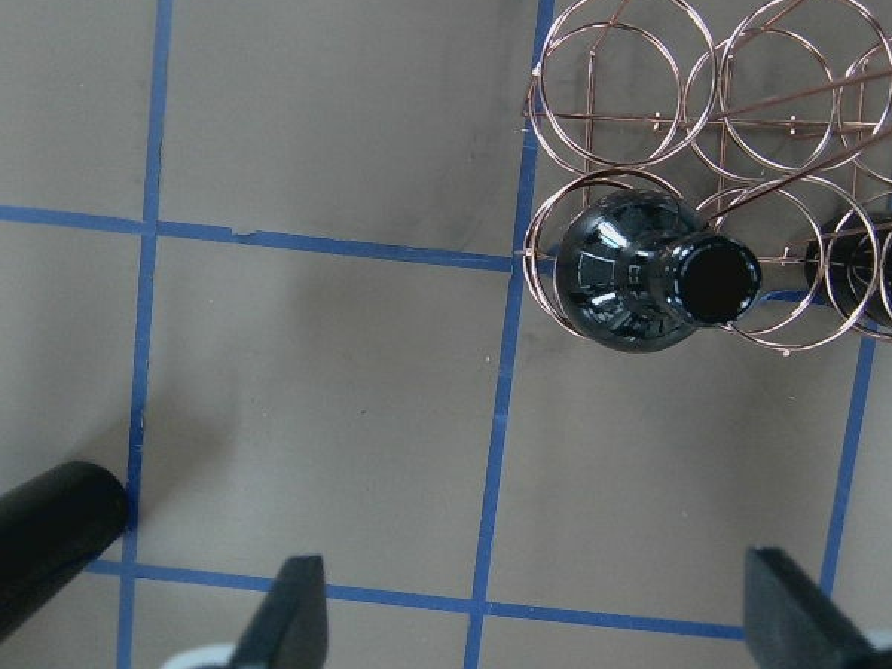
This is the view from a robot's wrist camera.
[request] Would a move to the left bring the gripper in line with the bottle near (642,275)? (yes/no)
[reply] no
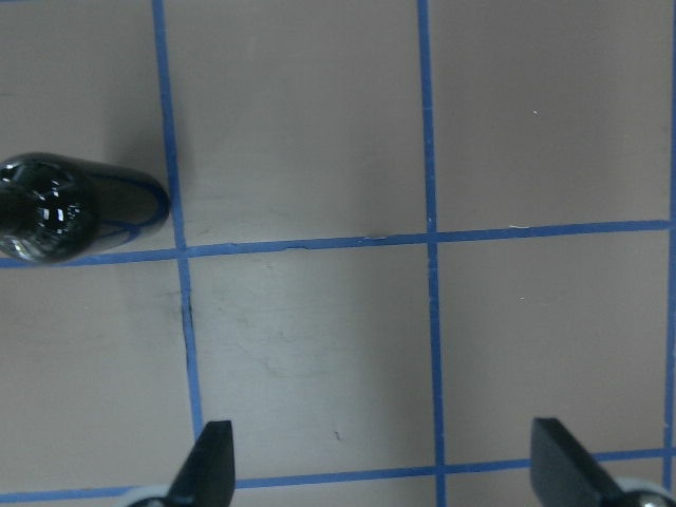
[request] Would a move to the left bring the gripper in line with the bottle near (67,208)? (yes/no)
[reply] yes
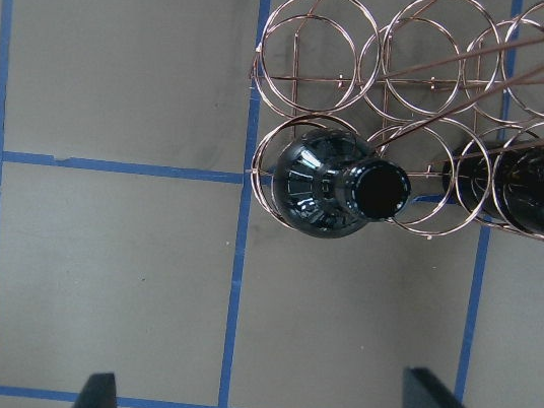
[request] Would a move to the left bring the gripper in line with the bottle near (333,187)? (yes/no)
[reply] no
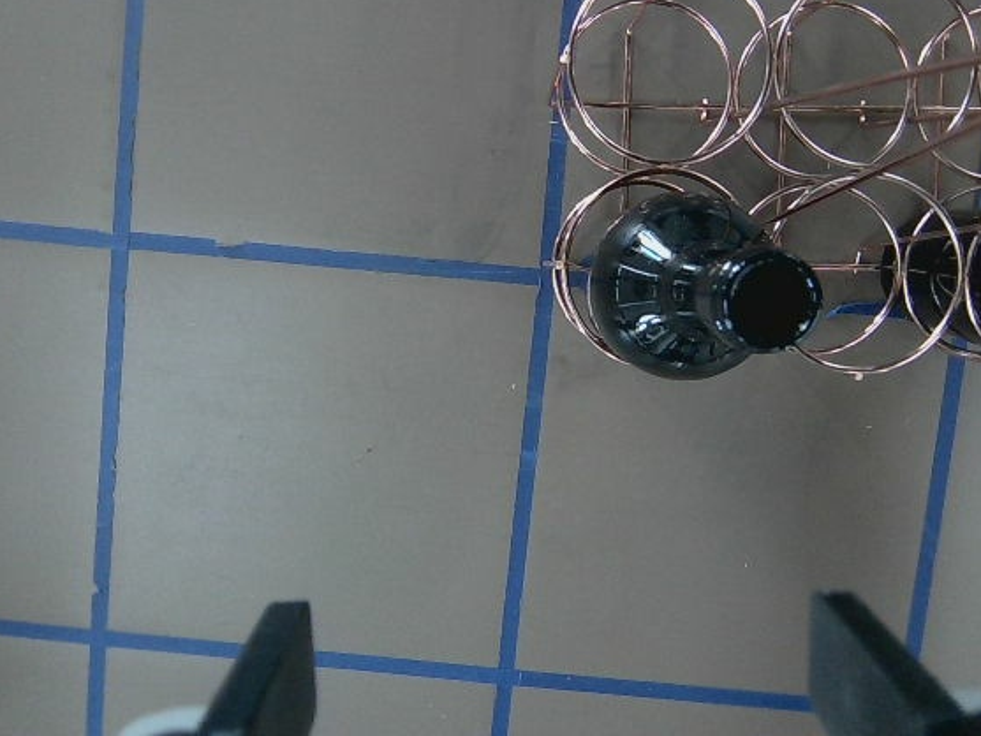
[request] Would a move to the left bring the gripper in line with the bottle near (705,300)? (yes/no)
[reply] no
